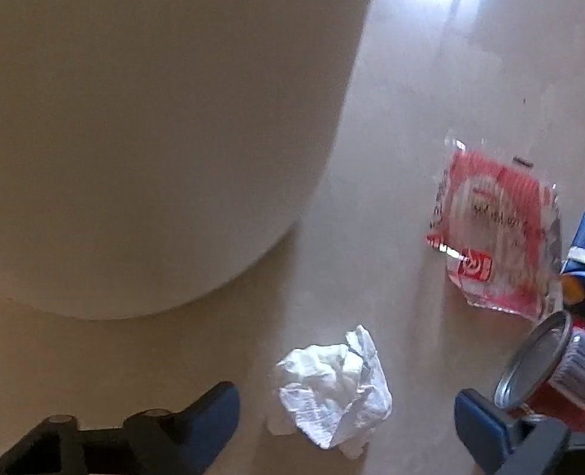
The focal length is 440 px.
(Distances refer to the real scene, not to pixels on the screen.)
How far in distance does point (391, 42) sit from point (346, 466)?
27.1cm

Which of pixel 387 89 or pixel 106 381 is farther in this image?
pixel 387 89

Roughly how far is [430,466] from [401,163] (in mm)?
163

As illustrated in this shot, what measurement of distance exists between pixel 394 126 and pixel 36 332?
0.24m

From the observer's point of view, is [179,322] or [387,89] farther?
[387,89]

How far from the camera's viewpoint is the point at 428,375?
19.5cm

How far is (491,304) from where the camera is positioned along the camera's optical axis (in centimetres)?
19.4

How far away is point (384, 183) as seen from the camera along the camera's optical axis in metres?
0.24

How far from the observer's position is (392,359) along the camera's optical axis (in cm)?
19.9

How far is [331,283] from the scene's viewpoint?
21.8 cm

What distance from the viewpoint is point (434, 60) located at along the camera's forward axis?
11.09 inches

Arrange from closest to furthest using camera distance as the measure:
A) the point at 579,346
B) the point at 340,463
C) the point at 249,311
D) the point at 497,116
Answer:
1. the point at 579,346
2. the point at 340,463
3. the point at 249,311
4. the point at 497,116

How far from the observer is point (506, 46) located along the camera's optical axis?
0.29 meters

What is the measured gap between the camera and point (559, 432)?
0.235 ft

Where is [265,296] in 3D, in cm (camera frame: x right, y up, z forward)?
(-1.4, -2.9, 21.5)

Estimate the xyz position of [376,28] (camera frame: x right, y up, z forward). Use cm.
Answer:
(5.7, 15.5, 29.6)

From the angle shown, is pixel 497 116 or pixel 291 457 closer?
pixel 291 457

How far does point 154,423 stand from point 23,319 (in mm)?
175

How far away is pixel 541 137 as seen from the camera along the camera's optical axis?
254 millimetres

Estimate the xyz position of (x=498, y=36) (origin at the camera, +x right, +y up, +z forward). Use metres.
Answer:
(0.158, 0.166, 0.298)

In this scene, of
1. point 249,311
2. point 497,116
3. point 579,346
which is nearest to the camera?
point 579,346

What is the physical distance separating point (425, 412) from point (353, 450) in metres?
0.04

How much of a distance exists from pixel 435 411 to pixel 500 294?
0.07m
